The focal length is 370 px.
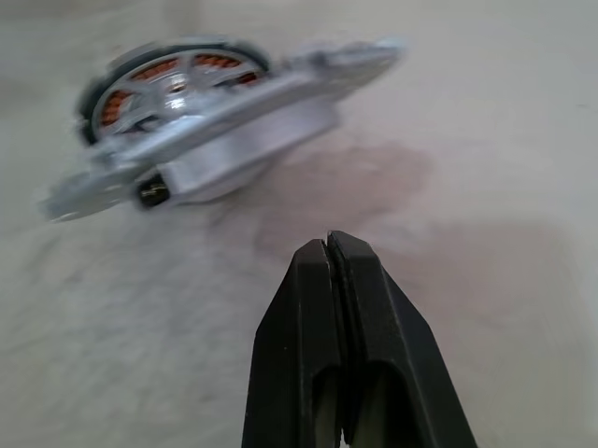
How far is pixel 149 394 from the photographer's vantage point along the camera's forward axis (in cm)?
12.3

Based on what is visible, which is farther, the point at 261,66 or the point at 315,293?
the point at 261,66

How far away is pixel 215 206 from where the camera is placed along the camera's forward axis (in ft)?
0.53

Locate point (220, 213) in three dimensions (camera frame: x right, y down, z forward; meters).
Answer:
(-0.032, -0.004, 0.160)

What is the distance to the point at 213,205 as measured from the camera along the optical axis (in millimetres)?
162

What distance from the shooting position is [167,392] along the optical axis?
4.85 inches

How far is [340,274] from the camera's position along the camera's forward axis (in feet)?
0.24

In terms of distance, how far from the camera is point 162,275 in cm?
14.6

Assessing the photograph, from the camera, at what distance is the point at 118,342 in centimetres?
13.5

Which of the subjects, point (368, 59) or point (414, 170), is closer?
point (368, 59)

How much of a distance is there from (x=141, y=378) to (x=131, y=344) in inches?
0.53

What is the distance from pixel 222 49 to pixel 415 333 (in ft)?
0.47

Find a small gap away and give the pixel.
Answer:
(328, 240)

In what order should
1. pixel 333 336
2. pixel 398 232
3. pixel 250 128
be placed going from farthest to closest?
pixel 398 232
pixel 250 128
pixel 333 336

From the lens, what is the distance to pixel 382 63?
0.341ft

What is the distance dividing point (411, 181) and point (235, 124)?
0.09 meters

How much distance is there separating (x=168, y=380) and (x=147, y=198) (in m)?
0.06

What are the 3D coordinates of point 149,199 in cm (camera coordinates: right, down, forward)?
(-4.4, -0.7, 11.2)
